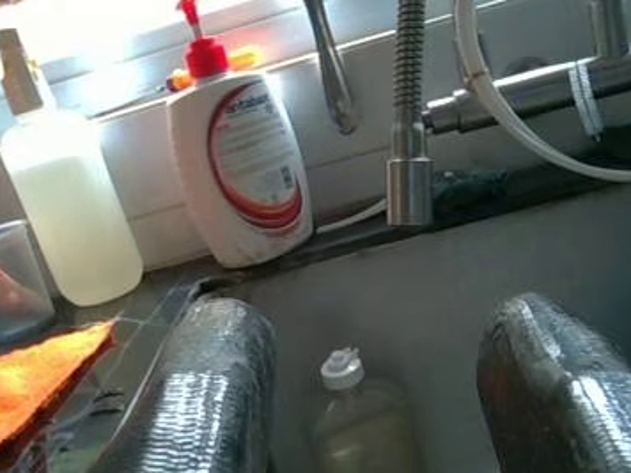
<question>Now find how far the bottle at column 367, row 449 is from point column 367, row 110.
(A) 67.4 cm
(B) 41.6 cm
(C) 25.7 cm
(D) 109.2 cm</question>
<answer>C</answer>
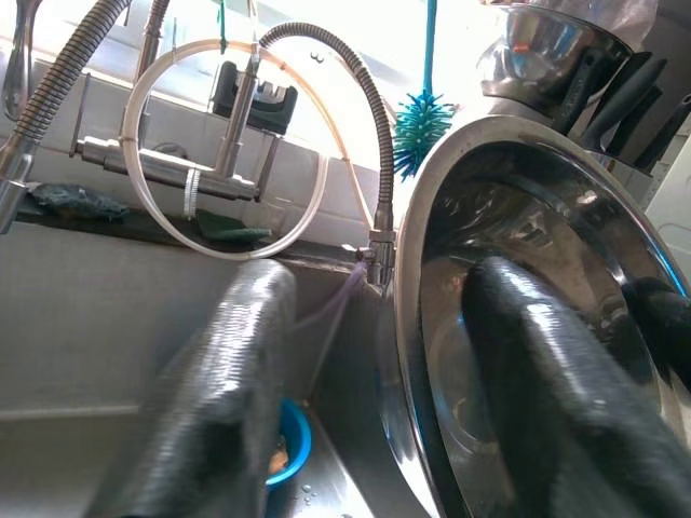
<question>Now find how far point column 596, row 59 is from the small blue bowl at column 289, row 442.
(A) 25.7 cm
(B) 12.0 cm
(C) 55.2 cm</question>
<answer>C</answer>
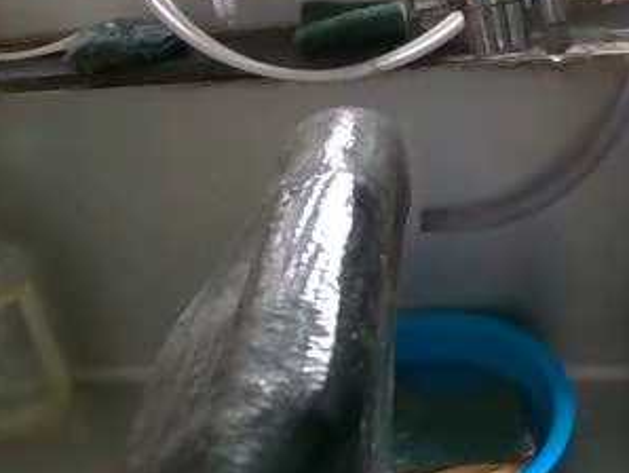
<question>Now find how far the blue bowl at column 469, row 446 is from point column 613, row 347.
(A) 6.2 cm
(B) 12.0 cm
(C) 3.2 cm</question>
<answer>B</answer>
